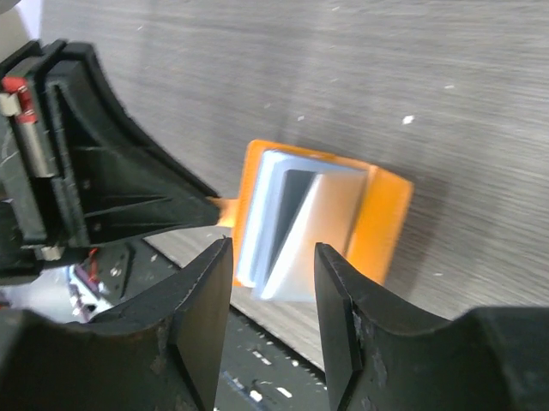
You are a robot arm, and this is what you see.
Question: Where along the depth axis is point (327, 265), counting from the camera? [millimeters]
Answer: 111mm

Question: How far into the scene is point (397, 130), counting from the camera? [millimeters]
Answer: 233mm

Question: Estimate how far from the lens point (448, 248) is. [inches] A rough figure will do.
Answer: 9in

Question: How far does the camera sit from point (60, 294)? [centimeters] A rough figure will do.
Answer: 55cm

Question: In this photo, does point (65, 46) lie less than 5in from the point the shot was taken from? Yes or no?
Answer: no

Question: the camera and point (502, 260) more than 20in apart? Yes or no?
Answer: no

